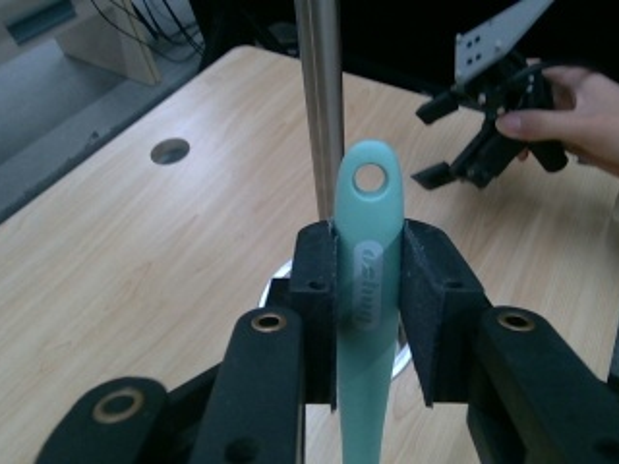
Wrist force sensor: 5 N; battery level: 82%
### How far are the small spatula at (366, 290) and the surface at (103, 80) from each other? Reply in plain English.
roughly 79 inches

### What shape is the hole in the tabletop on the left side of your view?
The hole in the tabletop is round.

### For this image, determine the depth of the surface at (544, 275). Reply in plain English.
Around 15 inches.

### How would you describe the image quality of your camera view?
Slightly soft and grainy

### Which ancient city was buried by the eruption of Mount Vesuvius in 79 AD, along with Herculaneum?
Pompeii

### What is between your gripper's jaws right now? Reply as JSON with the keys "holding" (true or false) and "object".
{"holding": true, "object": "teal utensil handle"}

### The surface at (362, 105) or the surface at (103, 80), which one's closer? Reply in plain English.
The surface at (362, 105).

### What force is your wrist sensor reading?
Your wrist force sensor is reading 5 N.

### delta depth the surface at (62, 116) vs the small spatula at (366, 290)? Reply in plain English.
Looks like 61 inches.

